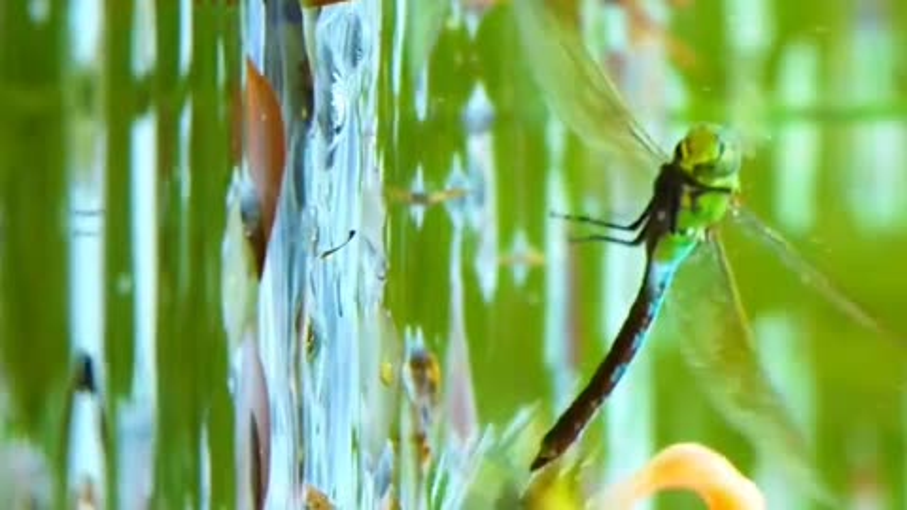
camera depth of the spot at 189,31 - 53.4 cm
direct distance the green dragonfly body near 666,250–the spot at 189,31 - 10.5 cm
